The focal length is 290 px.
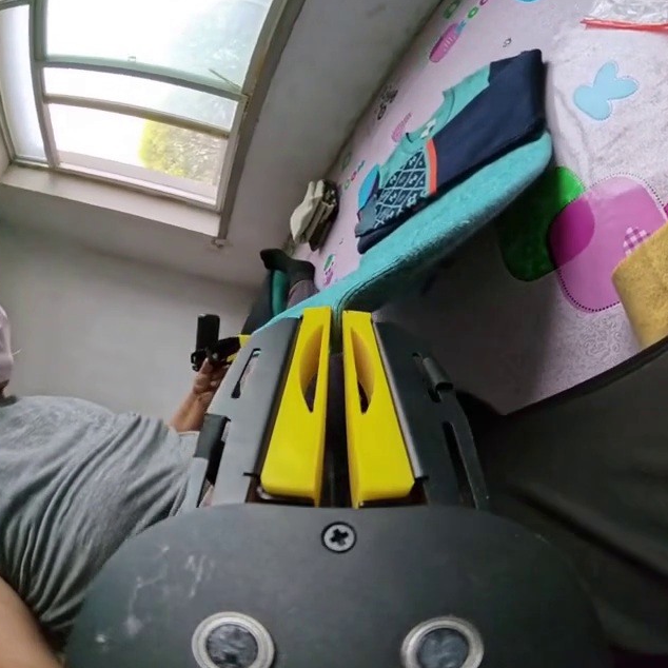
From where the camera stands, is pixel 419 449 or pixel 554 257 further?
pixel 554 257

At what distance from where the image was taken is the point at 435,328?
0.459 m

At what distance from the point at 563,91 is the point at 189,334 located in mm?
2470

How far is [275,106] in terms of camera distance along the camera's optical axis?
103.2 cm

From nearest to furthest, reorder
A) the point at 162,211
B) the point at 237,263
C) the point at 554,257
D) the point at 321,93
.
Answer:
the point at 554,257 < the point at 321,93 < the point at 162,211 < the point at 237,263

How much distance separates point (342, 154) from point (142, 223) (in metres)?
1.484

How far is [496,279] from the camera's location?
35.8 centimetres

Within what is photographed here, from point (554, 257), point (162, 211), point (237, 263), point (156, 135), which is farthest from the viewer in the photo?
point (237, 263)

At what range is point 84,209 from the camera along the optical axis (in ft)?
5.013

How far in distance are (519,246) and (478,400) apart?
20.8 centimetres

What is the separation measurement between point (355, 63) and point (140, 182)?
167.9 cm

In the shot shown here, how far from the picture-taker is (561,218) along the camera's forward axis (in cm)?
27.0

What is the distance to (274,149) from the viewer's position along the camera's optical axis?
49.04 inches

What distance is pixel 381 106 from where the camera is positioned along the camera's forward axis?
0.889 m

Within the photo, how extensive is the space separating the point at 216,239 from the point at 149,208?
55.2cm

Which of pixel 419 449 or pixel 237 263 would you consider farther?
pixel 237 263

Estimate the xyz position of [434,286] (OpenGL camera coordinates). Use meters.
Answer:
(0.171, 0.080, -0.479)

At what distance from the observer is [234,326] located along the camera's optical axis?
240.4cm

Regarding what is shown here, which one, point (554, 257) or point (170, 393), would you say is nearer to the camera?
point (554, 257)

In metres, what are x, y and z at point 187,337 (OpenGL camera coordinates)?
(-1.165, -0.043, -2.181)

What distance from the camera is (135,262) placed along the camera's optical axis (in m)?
2.097

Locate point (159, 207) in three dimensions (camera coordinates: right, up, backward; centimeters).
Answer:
(-123.7, 86.5, -174.4)

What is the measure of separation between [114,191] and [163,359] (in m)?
1.297
